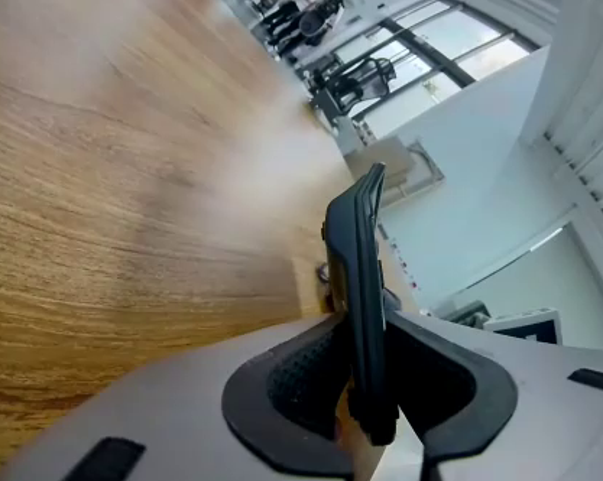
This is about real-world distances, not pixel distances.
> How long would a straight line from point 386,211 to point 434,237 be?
Around 0.68m, point to point.
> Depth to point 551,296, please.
Somewhere near 1.52m.
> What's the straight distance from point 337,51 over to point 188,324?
Around 5.77m, point to point.
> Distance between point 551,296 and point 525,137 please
Around 2.03m, point to point.
